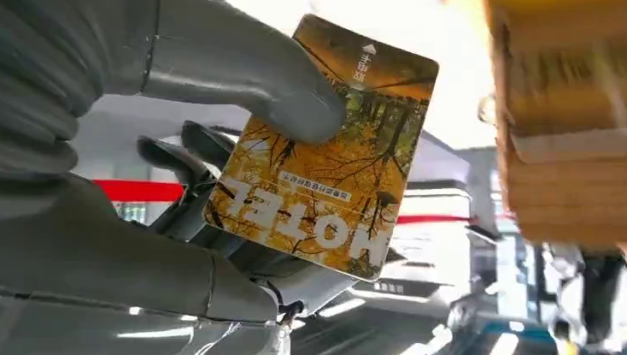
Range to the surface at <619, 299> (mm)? 1563
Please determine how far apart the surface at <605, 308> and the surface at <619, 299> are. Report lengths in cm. 7.5
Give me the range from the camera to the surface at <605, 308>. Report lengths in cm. 156.7
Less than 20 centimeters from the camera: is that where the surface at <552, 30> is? yes
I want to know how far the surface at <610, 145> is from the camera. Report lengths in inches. 4.1
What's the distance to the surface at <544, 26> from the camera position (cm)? 12.8
